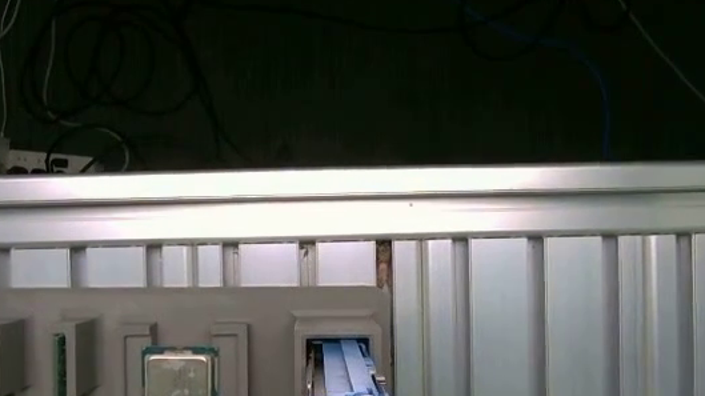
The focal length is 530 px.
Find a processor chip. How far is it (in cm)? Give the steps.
Position in the image: (179, 392)
Opposite edges: (144, 384), (215, 384)
Size in the image = 215 - 144 = 71 px
Physical size ~ 3.4 cm
Distance from the camera = focal length * physical size / size in the image = 530 * 3.4 / 71 = 25.4 cm
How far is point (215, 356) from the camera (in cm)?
25.7
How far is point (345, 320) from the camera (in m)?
0.255
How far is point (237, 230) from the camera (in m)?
0.274
